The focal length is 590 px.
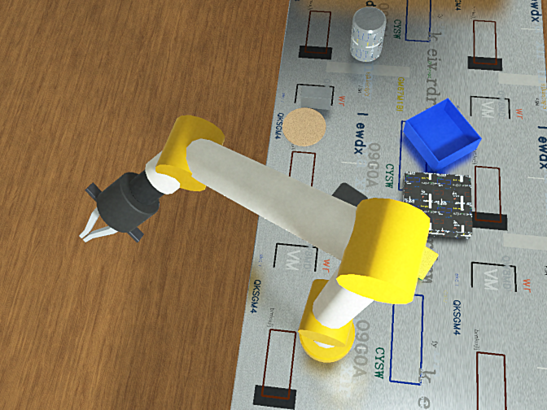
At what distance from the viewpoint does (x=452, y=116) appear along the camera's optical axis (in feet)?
4.254

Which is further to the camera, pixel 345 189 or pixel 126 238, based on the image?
pixel 126 238

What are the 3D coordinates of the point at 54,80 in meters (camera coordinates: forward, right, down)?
(2.439, -0.903, -0.517)

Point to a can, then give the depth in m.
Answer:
[367, 33], 1.290 m

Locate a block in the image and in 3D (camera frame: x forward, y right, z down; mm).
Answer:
(316, 97), at (1304, 95, -240)

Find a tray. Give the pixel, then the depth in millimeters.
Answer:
(441, 134), 1294 millimeters

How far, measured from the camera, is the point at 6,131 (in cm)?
235.5

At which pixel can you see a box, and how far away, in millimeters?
[441,202], 1201 millimeters

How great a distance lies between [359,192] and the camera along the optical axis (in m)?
1.246

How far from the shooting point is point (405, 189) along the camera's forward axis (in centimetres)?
121.8

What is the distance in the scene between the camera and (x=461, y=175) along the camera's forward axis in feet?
4.009

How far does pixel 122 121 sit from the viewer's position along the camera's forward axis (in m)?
2.339

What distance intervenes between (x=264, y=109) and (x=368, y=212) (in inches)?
69.10

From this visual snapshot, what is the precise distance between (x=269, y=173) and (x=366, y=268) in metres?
0.219

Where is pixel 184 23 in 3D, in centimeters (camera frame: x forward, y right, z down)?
(251.5, -38.1, -77.8)

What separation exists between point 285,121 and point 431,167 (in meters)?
0.338

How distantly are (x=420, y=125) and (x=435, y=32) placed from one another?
0.265 meters

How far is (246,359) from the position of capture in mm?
1132

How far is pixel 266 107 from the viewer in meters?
2.322

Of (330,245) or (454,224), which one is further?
(454,224)

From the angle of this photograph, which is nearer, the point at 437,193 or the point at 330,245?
the point at 330,245
